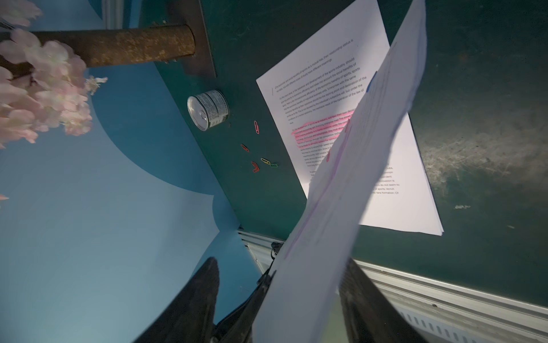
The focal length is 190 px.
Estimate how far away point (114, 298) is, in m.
0.528
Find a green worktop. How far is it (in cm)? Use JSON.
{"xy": [474, 89], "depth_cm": 18.6}
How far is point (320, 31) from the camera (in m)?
0.253
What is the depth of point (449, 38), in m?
0.182
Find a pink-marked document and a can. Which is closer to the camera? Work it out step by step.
Pink-marked document: at (326, 89), depth ~ 28.2 cm
Can: at (207, 109), depth ~ 41.9 cm
Depths: 28.2 < 41.9
Closer: pink-marked document
